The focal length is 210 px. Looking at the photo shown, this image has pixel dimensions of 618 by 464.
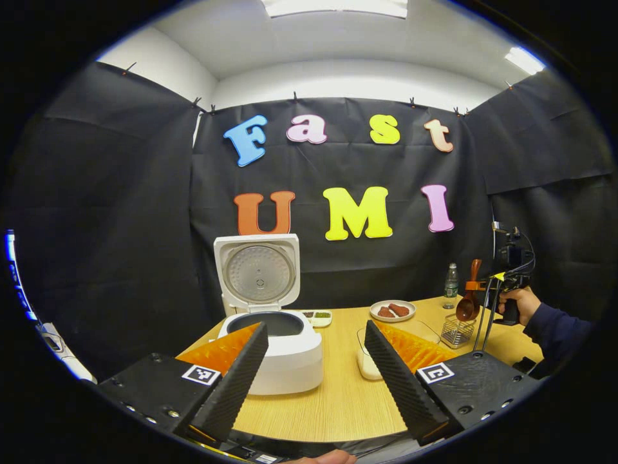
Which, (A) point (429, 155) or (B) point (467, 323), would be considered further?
(A) point (429, 155)

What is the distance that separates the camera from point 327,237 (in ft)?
3.249

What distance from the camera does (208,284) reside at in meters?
0.956

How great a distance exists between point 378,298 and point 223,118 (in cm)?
144.0

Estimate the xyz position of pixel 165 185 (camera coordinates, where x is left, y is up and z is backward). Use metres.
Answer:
(0.683, 0.249, -0.774)

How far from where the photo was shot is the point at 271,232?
0.986 m

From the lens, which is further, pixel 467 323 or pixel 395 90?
pixel 395 90

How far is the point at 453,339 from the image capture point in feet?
1.296

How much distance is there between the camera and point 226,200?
97.6cm

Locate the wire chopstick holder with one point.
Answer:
(457,330)

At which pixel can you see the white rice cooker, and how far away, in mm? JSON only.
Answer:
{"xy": [278, 350], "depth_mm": 294}

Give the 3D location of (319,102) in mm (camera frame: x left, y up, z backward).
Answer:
(-46, 867, -983)

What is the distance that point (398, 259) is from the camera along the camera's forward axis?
944 millimetres

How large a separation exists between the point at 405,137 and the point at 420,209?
19.46 inches

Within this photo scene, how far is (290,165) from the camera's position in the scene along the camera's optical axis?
3.266 ft

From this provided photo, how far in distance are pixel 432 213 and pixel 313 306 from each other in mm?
832

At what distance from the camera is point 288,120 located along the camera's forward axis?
3.239 ft

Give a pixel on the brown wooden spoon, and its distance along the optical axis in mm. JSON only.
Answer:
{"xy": [467, 303], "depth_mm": 392}

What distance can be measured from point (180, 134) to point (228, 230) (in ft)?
2.198

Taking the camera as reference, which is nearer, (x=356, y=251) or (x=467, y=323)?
(x=467, y=323)
